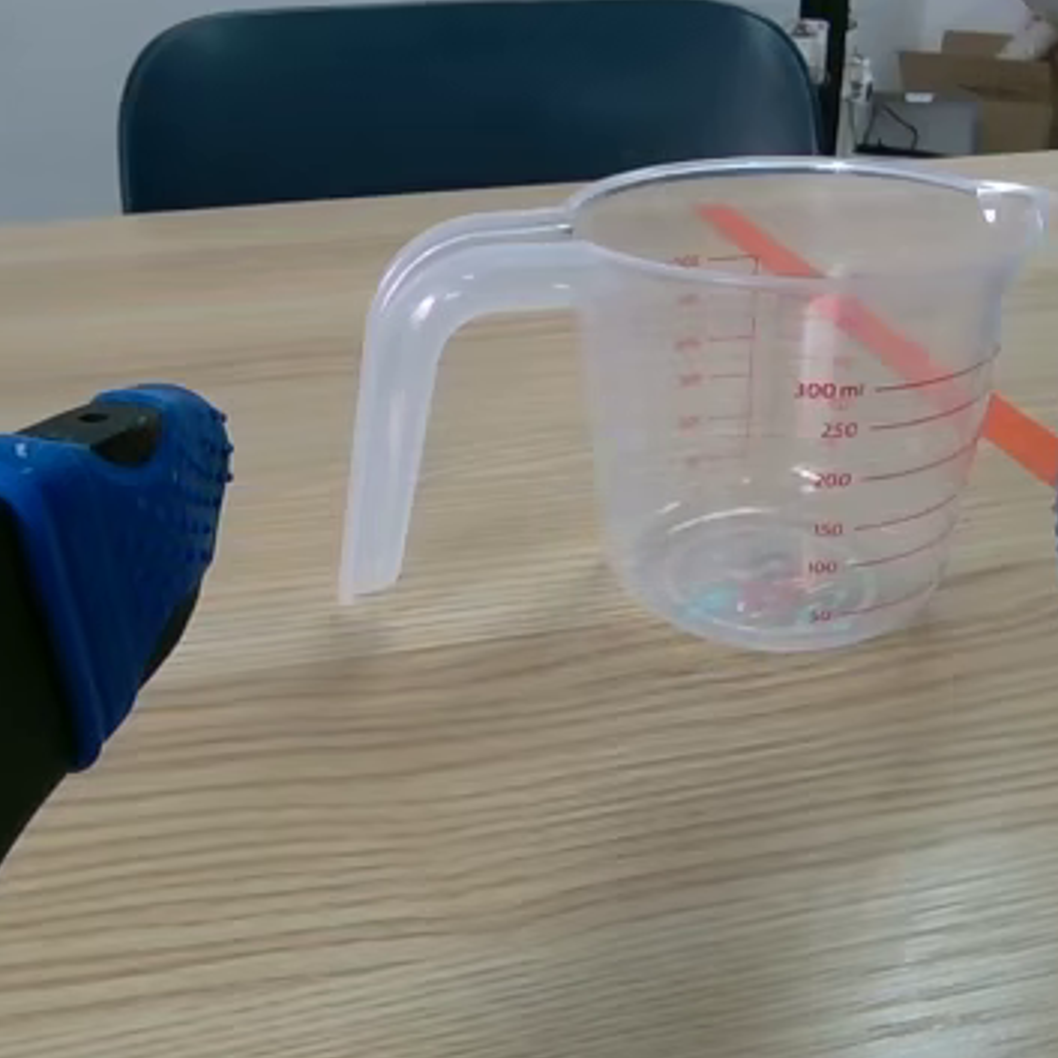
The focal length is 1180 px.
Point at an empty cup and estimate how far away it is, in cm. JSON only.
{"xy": [792, 394], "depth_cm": 21.2}
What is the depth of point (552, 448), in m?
0.336
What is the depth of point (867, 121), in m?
2.463
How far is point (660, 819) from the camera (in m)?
0.202
